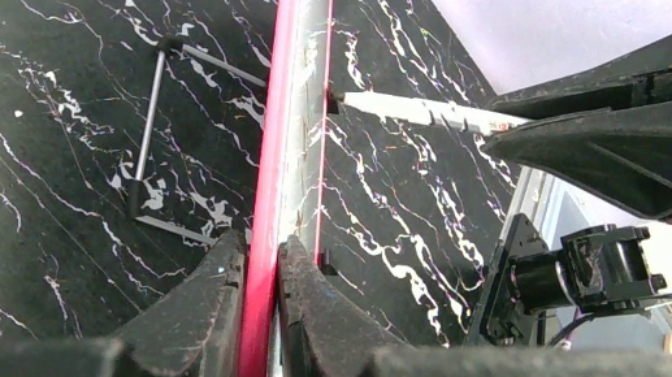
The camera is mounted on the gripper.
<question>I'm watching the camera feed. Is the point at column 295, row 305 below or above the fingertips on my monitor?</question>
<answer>below</answer>
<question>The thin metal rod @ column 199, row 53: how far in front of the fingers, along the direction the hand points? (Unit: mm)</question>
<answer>282</answer>
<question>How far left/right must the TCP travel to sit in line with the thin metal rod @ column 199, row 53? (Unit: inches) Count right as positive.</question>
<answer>-2.1</answer>
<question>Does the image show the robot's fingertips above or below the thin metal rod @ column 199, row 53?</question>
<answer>below</answer>
